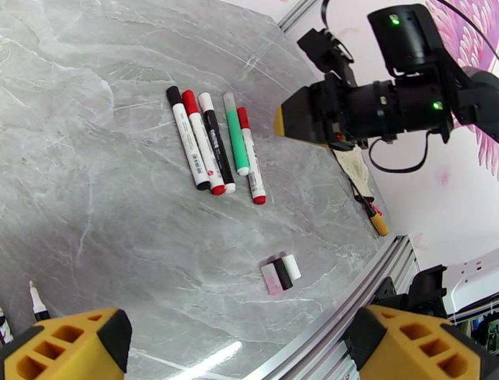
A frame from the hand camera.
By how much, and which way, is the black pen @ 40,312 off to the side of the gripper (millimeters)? 169 to the left
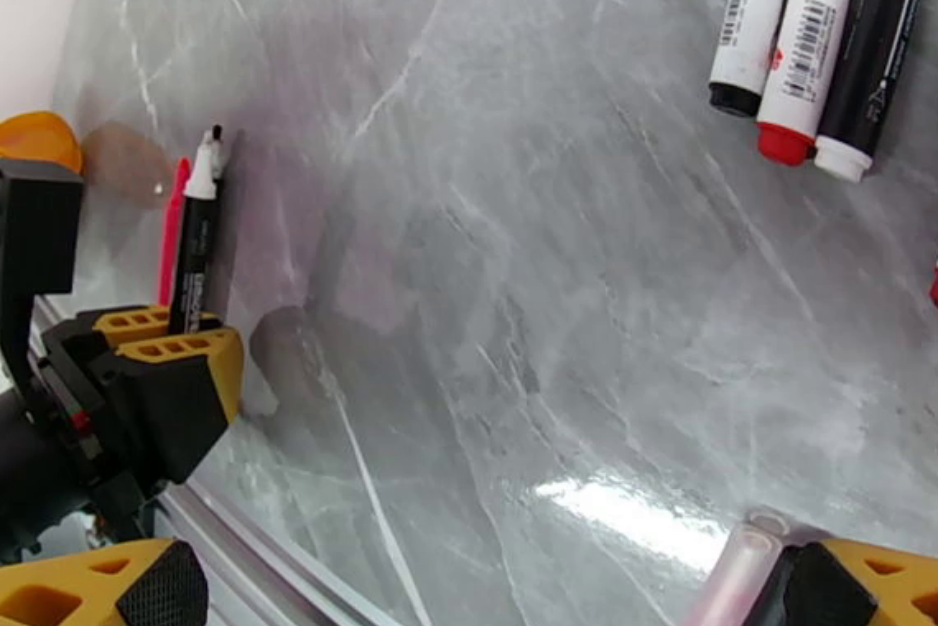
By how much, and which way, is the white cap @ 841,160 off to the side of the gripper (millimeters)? 80 to the right
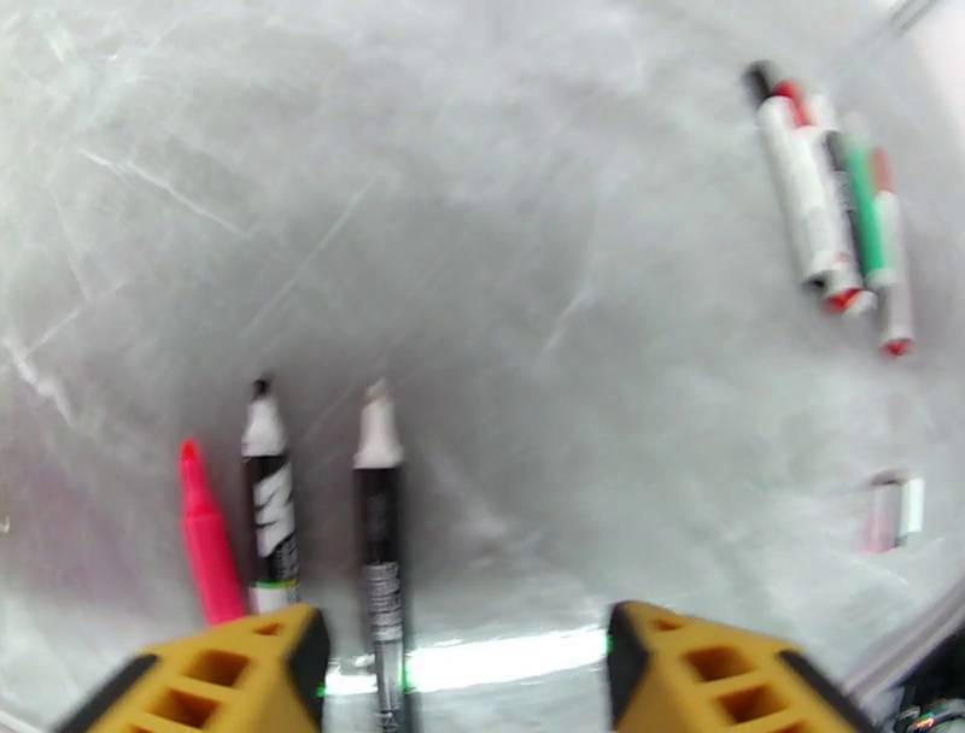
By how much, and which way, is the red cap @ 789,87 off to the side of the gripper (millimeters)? 193 to the right
